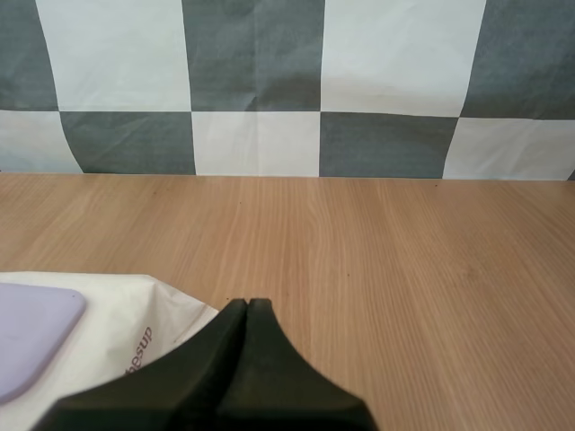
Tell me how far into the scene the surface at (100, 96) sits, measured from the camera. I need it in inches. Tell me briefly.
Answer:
In this image, the depth of the surface at (100, 96) is roughly 16.0 inches.
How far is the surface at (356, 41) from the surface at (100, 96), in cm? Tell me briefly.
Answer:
The 3D distance between the surface at (356, 41) and the surface at (100, 96) comes to 30.0 centimeters.
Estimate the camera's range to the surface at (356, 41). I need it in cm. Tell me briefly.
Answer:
The range from the camera to the surface at (356, 41) is 36.7 centimeters.
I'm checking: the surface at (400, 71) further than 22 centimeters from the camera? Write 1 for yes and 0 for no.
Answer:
1
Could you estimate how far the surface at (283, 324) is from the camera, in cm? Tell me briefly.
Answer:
The range from the camera to the surface at (283, 324) is 25.5 centimeters.
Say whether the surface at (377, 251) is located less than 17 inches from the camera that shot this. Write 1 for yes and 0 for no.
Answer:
1
